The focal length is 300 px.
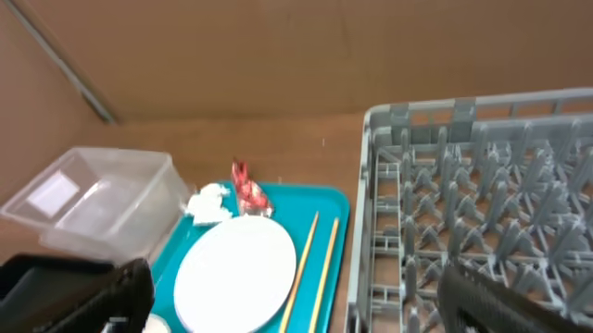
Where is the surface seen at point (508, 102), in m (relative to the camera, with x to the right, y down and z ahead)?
(0.315, -0.093, 0.437)

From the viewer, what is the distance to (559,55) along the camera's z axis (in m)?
0.493

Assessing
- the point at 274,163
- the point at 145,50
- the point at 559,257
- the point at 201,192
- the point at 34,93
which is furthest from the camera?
the point at 34,93

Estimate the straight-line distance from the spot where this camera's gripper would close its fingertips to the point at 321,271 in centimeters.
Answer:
35.8

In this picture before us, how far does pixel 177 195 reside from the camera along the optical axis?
0.572 m

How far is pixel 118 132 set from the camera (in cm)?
91.7

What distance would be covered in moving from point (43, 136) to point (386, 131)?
981mm

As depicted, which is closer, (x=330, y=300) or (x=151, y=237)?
(x=330, y=300)

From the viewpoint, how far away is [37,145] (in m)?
0.877

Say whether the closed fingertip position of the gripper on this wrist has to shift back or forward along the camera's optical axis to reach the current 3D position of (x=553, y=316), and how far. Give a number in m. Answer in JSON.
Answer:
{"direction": "back", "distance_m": 0.034}

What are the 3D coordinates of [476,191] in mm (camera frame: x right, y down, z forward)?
(272, 40, 444)

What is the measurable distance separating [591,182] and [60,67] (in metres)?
1.227

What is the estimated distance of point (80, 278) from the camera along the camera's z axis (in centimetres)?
53.3

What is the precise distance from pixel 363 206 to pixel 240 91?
48.3cm

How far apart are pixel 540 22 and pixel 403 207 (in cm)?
36.8

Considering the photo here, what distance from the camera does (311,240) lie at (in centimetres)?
46.6

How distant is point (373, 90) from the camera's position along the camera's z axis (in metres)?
0.630

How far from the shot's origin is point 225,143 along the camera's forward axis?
0.726 m

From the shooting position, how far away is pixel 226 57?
2.222 ft

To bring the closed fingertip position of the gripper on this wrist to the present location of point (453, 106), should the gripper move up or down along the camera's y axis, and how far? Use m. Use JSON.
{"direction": "up", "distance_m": 0.126}

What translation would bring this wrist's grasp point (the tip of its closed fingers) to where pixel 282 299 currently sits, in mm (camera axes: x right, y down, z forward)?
(-15, 144, 306)

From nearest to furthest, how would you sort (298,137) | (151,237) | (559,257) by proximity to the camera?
(559,257), (151,237), (298,137)

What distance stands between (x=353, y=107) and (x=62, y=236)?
0.615 meters

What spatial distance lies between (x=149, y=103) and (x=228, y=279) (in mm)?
636

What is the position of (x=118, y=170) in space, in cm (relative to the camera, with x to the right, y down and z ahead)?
(-39.7, 1.2, 67.5)

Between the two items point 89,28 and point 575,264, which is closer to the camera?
point 575,264

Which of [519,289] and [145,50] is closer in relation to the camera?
[519,289]
